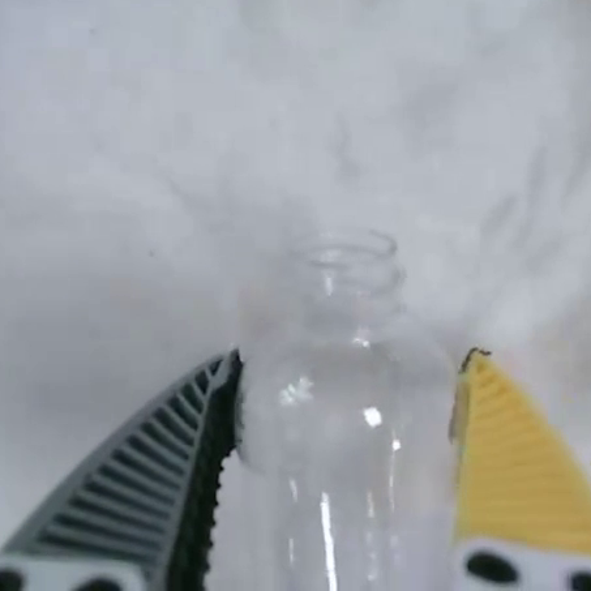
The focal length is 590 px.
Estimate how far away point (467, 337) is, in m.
0.128
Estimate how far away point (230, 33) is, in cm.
10.8
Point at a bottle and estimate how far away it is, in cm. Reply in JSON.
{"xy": [345, 401], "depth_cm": 12.2}
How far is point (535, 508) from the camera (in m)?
0.087
